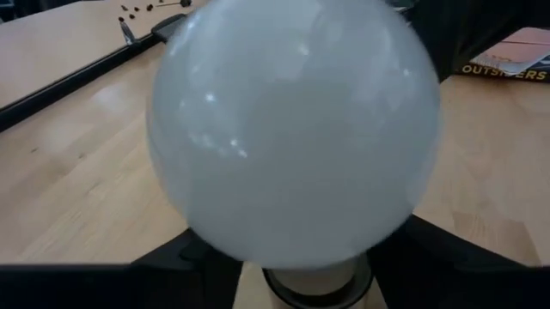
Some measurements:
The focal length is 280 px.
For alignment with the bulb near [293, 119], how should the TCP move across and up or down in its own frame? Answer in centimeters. 0.7 cm to the left, 4.4 cm up
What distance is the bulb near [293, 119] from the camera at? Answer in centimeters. about 5.1 cm
